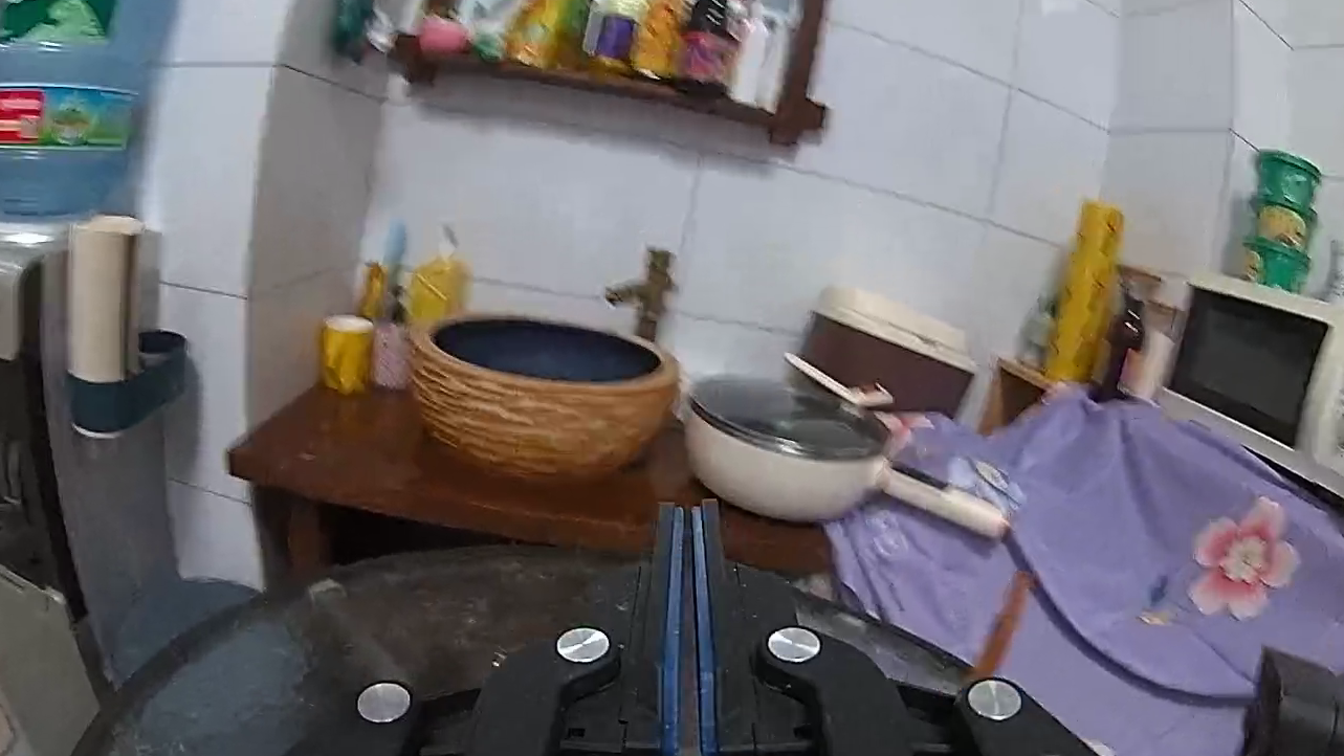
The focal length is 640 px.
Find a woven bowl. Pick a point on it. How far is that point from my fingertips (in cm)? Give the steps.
Where the fingertips would meet: pixel (688, 520), depth ≈ 13.1 cm
Woven bowl: pixel (531, 398), depth ≈ 72.2 cm
Forward = object depth − fingertip depth = 72.2 − 13.1 = 59.1 cm
Right of the fingertips ≈ -18.2 cm
Down from the fingertips ≈ 1.7 cm
Straight-line distance = √(forward² + right² + down²) = √(59.1² + (-18.2)² + 1.7²) = 61.9 cm
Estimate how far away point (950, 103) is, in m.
1.130
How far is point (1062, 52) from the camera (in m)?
1.122
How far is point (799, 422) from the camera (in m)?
0.840
